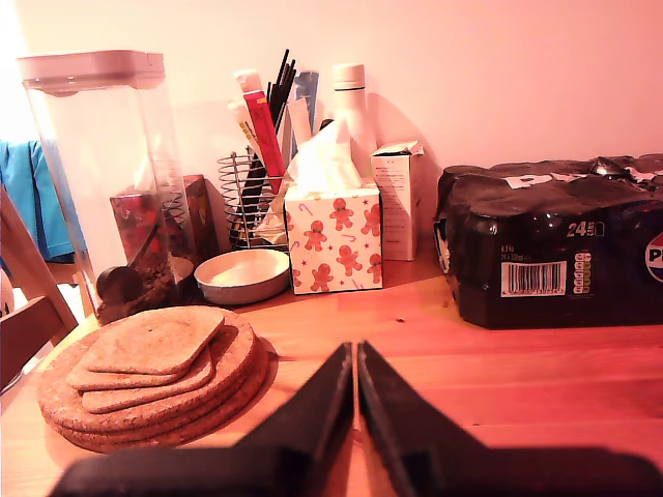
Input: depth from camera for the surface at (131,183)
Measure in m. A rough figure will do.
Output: 0.50m
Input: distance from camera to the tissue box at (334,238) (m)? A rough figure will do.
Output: 0.56m
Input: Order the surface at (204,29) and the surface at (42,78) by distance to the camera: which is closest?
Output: The surface at (42,78)
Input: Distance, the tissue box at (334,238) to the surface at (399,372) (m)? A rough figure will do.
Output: 0.19m
